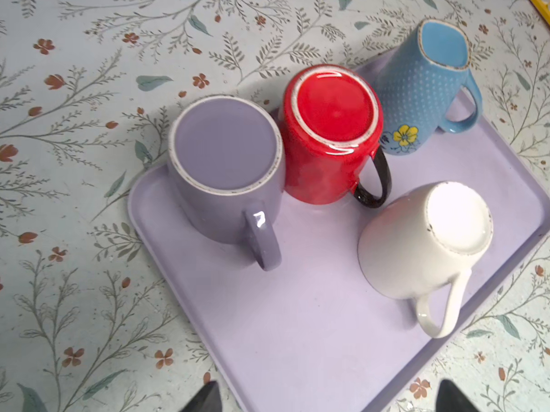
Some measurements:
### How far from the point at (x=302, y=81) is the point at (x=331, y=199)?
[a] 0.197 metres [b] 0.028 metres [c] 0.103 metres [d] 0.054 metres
[c] 0.103 metres

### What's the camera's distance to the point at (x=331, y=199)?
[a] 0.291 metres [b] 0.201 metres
[a] 0.291 metres

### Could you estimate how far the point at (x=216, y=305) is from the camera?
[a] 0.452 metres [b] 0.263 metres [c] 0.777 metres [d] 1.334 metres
[b] 0.263 metres

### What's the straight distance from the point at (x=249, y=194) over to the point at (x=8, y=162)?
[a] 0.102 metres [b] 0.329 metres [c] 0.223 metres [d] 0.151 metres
[c] 0.223 metres

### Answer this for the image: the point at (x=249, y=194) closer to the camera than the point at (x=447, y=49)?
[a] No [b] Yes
[b] Yes

